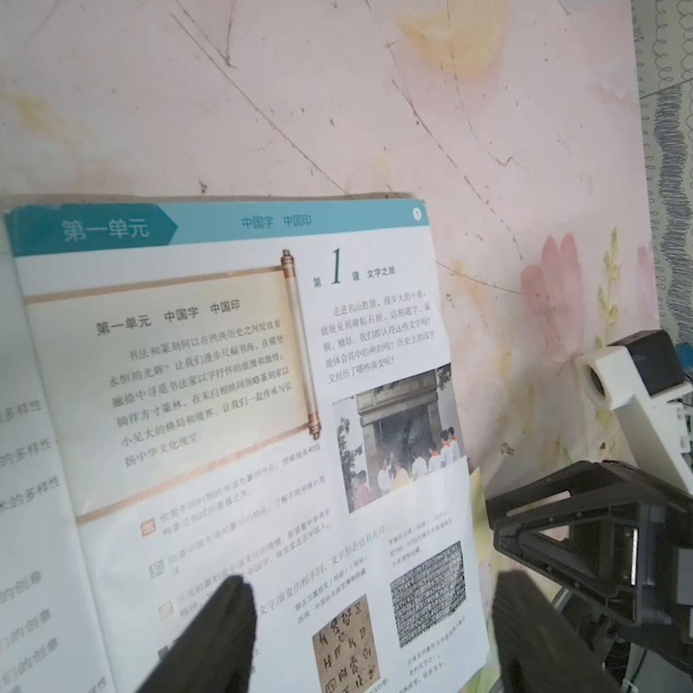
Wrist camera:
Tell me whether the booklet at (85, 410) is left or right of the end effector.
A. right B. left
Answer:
B.
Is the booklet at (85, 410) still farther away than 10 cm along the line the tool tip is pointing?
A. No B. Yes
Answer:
A.
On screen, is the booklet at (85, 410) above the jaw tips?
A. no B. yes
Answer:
B.
